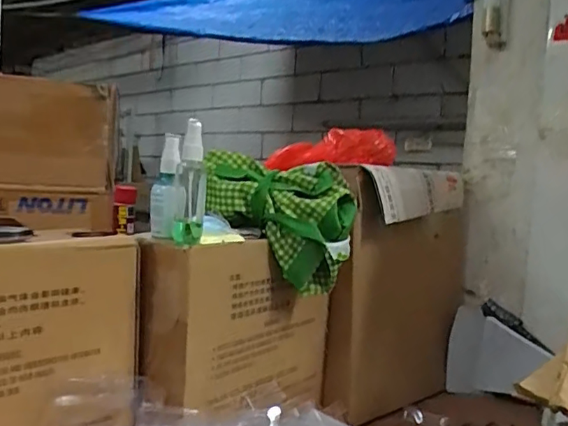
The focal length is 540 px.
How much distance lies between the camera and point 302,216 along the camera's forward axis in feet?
2.223

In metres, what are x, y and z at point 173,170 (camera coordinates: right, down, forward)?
(-0.129, -0.050, 0.633)

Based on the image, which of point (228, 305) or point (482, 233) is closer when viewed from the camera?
point (228, 305)

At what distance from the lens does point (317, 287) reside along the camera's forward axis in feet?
2.290

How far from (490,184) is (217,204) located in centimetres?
56.1

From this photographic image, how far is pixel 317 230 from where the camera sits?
0.675 m

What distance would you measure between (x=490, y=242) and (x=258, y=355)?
1.857ft

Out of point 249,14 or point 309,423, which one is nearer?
point 309,423

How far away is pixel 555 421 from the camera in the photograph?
0.741m

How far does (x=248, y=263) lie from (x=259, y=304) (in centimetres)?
6.1

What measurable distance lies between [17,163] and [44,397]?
0.376 meters

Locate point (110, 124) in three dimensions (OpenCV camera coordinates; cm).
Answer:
(-25.3, -12.9, 79.0)

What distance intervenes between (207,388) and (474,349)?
551 mm

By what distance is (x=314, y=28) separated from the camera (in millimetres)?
2297

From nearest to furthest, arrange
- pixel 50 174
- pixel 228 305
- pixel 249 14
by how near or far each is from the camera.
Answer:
pixel 228 305, pixel 50 174, pixel 249 14

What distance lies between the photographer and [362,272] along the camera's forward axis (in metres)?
0.800

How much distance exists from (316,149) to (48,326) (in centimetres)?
47.2

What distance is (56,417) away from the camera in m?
0.557

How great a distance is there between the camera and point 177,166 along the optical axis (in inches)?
24.61

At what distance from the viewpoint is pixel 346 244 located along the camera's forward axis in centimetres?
67.9

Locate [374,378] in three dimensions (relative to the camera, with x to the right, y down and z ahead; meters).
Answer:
(0.142, 0.261, 0.857)

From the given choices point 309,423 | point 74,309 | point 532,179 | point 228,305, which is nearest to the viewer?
point 309,423
